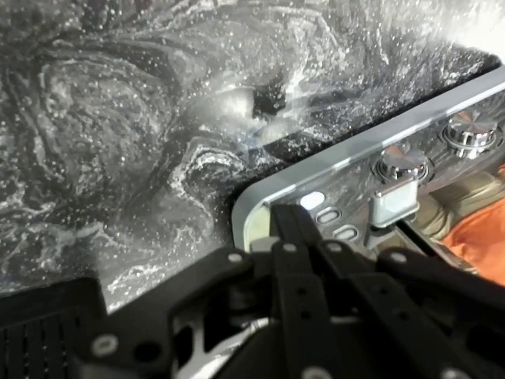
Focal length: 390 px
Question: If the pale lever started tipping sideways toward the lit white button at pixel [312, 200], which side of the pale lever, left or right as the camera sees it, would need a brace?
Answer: left

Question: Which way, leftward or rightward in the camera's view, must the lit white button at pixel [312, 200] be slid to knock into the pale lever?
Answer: rightward

